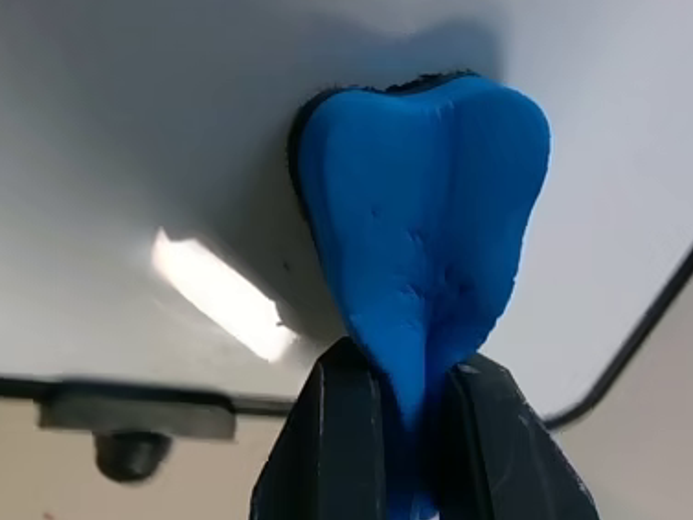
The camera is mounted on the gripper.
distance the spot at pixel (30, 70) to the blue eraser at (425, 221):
2.1 inches
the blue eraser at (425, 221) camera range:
4.1 inches
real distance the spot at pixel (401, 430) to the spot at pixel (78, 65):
2.6 inches
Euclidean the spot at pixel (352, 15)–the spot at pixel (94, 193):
1.7 inches
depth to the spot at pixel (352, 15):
3.9 inches
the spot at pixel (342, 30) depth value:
3.9 inches
